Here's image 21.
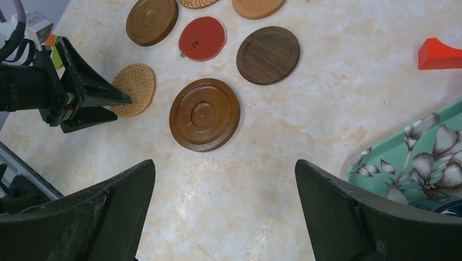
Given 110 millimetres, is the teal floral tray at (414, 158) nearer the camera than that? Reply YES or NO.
NO.

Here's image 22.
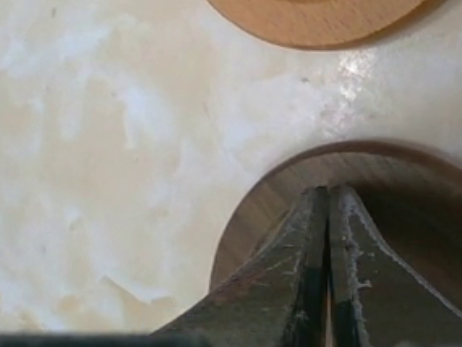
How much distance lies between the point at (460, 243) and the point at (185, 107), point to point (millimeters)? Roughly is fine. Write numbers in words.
Eighty-two millimetres.

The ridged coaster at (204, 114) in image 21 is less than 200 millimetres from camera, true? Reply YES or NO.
NO.

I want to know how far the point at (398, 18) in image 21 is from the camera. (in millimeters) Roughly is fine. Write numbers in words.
Two hundred eighty-five millimetres.

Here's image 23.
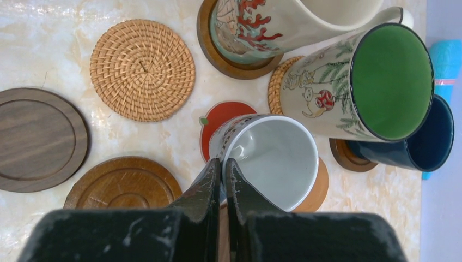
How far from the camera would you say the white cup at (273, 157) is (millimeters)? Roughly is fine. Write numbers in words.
One hundred ninety-three millimetres.

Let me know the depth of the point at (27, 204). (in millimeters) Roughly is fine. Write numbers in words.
Two hundred seven millimetres.

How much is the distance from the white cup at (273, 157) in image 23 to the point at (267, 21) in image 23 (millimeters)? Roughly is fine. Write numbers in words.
One hundred two millimetres.

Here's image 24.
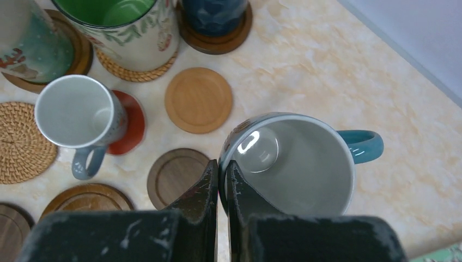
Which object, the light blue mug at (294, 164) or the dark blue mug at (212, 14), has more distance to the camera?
The dark blue mug.

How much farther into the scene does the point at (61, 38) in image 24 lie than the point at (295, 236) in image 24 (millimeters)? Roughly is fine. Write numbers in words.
Two hundred thirty-five millimetres.

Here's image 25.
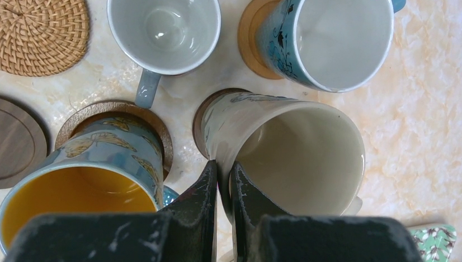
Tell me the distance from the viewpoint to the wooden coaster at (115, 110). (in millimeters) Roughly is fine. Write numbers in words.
Two hundred thirty-three millimetres.

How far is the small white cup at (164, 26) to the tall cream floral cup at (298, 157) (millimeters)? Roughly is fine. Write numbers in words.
One hundred sixty-seven millimetres.

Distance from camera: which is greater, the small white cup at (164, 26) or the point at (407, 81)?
The point at (407, 81).

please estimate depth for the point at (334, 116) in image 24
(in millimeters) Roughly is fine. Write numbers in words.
Three hundred forty-four millimetres.

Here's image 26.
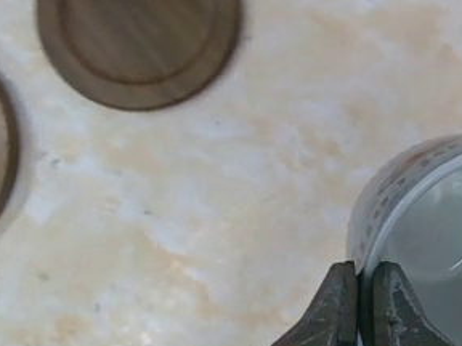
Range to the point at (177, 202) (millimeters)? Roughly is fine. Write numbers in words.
Three hundred twenty-five millimetres.

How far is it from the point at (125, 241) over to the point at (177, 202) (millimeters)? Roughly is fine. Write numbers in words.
Twenty-eight millimetres.

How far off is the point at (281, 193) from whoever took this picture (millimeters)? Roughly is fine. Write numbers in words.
Three hundred nineteen millimetres.

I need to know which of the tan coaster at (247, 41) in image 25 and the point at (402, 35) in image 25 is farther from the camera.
The point at (402, 35) in image 25.

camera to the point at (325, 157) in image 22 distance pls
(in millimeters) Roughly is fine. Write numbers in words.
One hundred fifty-four millimetres.

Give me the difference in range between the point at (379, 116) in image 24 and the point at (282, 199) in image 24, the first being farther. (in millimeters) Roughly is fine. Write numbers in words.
One hundred seventy-six millimetres.

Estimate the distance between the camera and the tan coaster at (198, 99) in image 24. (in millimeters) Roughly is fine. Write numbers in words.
Three hundred sixteen millimetres.

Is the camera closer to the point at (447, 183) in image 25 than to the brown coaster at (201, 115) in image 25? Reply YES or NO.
NO.

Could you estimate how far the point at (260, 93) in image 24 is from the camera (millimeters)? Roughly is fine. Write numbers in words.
Three hundred thirty-three millimetres.

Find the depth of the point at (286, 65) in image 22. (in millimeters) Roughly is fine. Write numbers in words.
One hundred sixty-four millimetres.

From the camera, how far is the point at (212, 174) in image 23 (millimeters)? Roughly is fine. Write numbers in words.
One hundred fifteen millimetres.

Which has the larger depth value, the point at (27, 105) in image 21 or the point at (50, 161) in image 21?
The point at (50, 161) in image 21.

